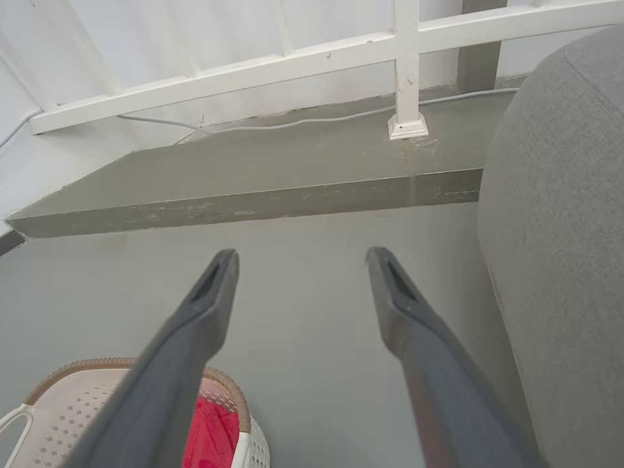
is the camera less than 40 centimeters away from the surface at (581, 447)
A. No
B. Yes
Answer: B.
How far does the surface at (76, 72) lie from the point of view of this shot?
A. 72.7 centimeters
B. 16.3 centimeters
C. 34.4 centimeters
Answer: A.
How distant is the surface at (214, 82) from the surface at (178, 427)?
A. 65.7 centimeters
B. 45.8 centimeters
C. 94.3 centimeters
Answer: A.
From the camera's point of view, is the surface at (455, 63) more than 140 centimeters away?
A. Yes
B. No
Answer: B.
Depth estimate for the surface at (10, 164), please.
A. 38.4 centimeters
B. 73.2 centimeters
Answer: B.
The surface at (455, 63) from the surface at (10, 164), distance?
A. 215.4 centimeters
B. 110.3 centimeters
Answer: B.
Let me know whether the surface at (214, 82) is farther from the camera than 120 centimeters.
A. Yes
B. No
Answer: B.
